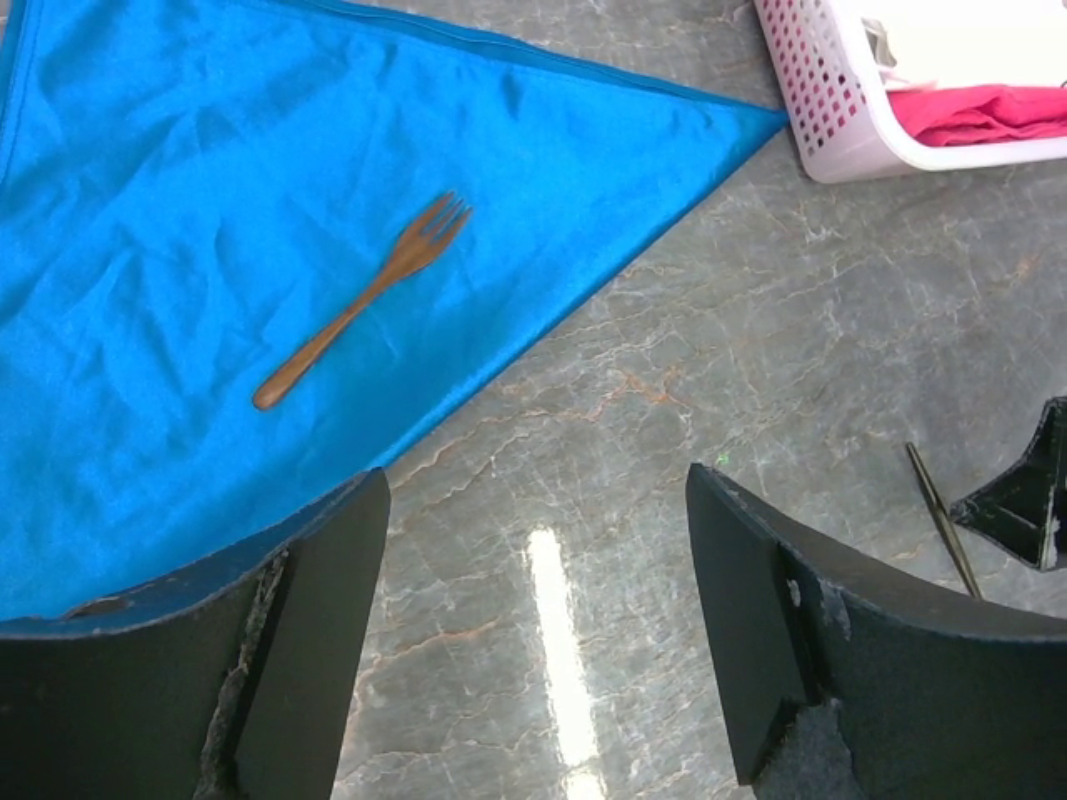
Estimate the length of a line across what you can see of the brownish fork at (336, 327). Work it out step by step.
Physical span: about 16.5 cm
Opposite edges: (257, 407), (462, 202)
Span in the image = sqrt((462 - 257)^2 + (407 - 202)^2) = 290 px
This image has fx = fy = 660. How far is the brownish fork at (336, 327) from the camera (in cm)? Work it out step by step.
Depth = focal length * physical span / span in the image = 660 * 16.5 / 290 = 37.6 cm
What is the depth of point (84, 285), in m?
0.323
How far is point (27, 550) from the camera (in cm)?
30.0
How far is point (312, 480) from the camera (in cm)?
34.1
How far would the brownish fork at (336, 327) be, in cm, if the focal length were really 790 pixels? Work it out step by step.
Depth = focal length * physical span / span in the image = 790 * 16.5 / 290 = 44.9 cm
